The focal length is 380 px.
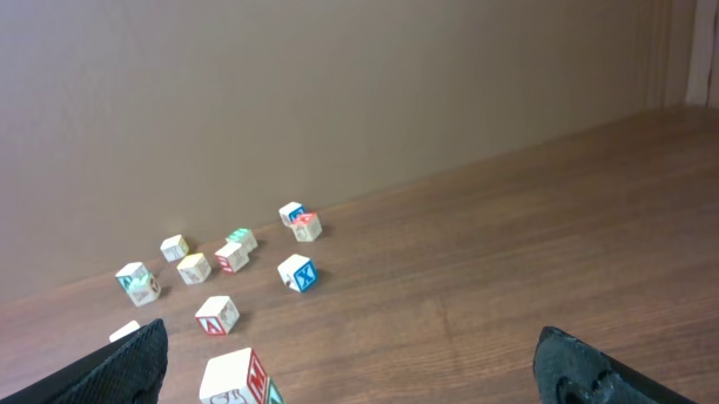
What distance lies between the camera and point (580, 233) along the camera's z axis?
15.81 inches

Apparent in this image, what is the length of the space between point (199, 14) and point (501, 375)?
21.82 inches

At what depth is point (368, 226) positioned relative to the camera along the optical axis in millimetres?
545

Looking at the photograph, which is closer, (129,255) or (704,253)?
(704,253)

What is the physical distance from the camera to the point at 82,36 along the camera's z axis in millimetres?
514

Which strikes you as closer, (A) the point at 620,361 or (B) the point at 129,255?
(A) the point at 620,361

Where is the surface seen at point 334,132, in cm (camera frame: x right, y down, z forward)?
(-4.0, -10.9, 59.8)

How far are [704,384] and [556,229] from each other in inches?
7.69

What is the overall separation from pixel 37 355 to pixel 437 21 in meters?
0.707

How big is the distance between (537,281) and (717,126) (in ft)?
1.298

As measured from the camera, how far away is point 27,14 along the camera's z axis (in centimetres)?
49.9

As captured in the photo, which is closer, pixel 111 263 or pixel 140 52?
pixel 140 52

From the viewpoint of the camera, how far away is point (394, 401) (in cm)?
28.8

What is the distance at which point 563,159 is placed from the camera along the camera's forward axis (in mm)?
556

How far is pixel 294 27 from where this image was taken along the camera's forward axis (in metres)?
0.531

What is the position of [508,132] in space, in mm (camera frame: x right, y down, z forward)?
(239, -113, 619)

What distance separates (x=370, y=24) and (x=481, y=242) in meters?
0.336

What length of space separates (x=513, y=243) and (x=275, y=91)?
39.0cm

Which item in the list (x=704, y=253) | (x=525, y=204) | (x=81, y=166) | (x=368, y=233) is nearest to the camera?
(x=704, y=253)

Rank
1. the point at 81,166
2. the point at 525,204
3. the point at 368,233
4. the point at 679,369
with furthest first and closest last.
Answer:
1. the point at 81,166
2. the point at 368,233
3. the point at 525,204
4. the point at 679,369

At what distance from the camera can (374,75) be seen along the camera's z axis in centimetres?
56.7

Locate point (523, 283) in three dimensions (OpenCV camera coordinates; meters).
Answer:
(0.154, 0.077, 0.361)

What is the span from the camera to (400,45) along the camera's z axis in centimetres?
55.1
